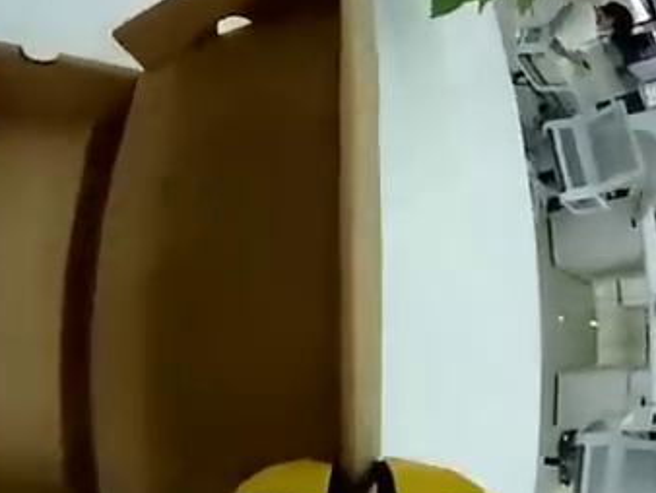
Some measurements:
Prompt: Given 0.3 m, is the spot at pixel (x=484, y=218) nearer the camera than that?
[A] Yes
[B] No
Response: B

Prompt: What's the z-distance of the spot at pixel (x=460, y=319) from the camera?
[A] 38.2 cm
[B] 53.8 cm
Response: B

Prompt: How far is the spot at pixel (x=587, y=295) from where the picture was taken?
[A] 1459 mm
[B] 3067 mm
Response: B

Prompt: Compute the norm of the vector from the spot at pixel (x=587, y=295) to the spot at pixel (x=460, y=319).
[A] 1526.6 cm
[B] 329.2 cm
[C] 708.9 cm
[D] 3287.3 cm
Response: B

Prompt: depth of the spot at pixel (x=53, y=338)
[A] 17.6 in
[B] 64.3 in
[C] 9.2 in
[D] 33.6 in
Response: C

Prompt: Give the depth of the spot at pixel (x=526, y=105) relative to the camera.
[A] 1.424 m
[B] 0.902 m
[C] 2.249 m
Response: C

